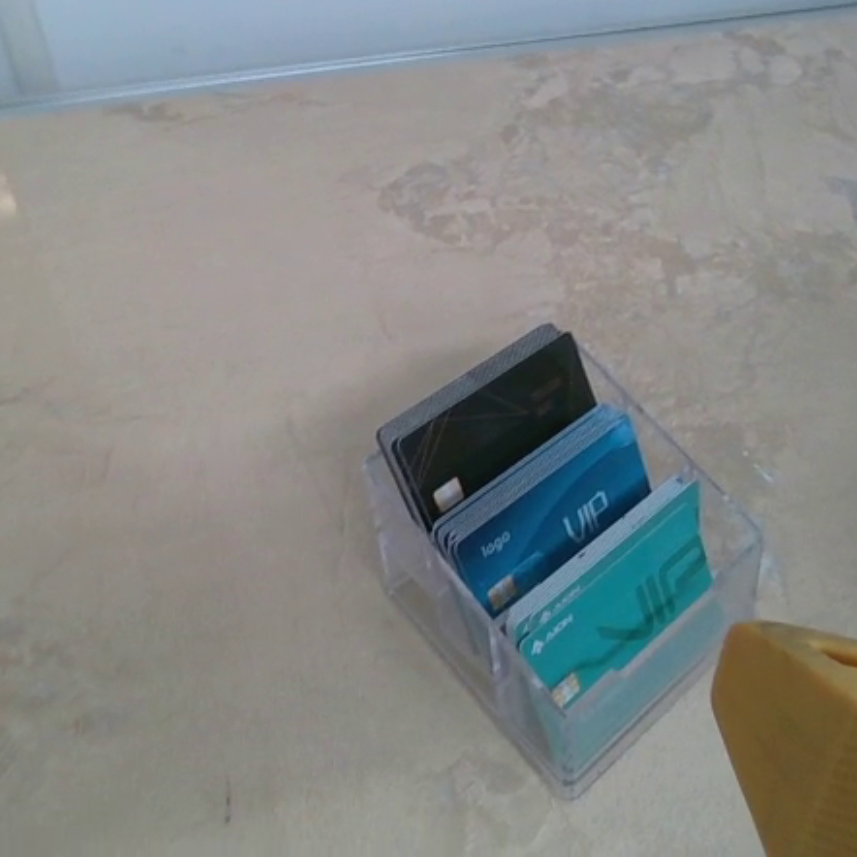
The distance between the lens and the card holder @ (572, 741) is 24 centimeters.
With respect to the gripper tips, the lateral displacement of the card holder @ (572, 741) is 8 centimeters right.
In the gripper's frame, the card holder @ (572, 741) sits relative to its pointing line, up or down, at 13 centimeters down.
